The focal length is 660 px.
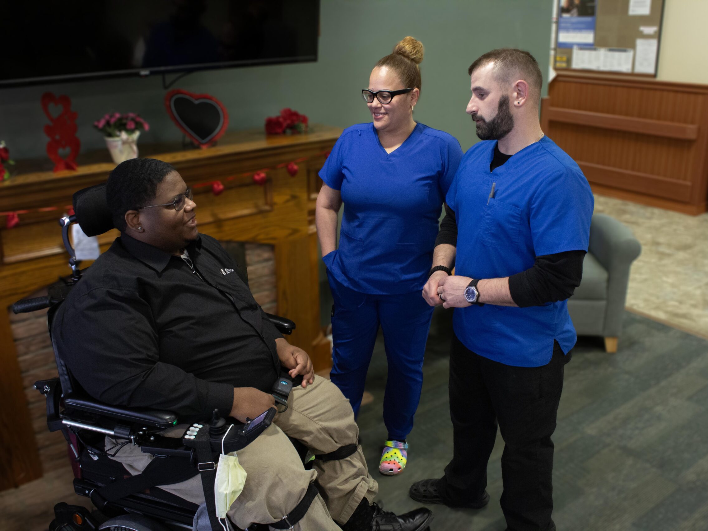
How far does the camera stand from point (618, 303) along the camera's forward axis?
10.6ft

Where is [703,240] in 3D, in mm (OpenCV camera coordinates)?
(2636, -186, 4954)

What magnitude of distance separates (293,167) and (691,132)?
4.00 meters

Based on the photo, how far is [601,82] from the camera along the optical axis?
5925 mm

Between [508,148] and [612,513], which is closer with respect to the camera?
[508,148]

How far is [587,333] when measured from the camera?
3292 millimetres

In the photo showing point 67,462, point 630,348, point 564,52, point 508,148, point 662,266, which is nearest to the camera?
point 508,148

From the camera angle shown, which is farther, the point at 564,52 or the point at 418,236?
the point at 564,52

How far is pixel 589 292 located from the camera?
320 centimetres

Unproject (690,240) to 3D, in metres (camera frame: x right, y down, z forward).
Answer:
(2.55, -0.19, 4.98)

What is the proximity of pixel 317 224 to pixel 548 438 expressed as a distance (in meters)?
1.04

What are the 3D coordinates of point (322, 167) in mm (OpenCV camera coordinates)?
(-116, -364, 2461)

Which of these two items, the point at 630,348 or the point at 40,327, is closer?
the point at 40,327

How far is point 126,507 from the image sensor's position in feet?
5.68

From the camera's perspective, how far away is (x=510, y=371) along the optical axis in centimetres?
181

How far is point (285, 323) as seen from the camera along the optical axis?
2.04 m

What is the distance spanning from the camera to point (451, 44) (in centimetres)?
343

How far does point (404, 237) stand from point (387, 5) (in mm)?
1556

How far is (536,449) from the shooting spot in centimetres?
187

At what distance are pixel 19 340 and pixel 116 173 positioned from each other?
973mm

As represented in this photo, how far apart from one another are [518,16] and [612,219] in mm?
1224

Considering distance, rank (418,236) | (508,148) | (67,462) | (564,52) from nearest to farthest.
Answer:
1. (508,148)
2. (418,236)
3. (67,462)
4. (564,52)

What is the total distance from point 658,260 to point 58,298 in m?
4.09
